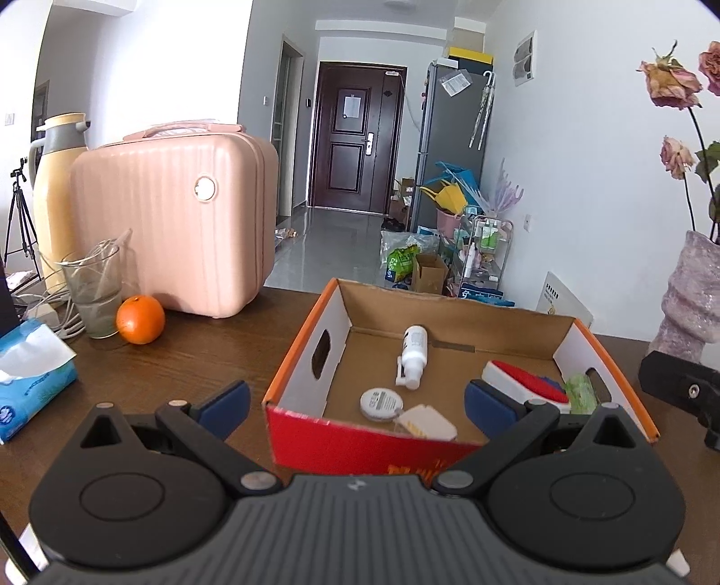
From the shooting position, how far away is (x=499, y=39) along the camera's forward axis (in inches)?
79.02

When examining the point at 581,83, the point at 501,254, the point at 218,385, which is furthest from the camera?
the point at 501,254

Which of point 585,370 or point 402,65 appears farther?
point 402,65

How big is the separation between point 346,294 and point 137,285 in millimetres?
290

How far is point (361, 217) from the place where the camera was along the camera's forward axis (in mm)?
4301

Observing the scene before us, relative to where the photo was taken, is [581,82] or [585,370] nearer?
[585,370]

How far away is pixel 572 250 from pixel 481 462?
1377 mm

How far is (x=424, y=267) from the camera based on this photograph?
7.674 feet

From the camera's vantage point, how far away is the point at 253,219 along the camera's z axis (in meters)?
0.38

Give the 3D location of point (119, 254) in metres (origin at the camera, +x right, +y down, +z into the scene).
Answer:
(-0.310, -0.059, 0.356)

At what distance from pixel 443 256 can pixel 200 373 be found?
2.23 metres

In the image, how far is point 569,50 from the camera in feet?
3.30

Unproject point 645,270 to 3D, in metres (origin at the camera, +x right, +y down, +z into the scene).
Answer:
(0.818, -0.086, 0.700)

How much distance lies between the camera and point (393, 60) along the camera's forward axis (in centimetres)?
359.7

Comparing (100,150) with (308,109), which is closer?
(100,150)

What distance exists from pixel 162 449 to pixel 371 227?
396.0 centimetres

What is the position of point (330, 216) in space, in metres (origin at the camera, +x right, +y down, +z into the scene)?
(-0.352, -1.069, 4.226)

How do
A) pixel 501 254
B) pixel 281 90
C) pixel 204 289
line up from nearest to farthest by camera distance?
1. pixel 204 289
2. pixel 501 254
3. pixel 281 90

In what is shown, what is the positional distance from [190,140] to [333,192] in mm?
4428

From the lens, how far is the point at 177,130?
39.3cm

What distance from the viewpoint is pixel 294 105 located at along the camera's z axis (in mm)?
3418

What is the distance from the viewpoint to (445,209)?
2506mm

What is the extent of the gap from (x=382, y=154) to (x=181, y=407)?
4.62 metres
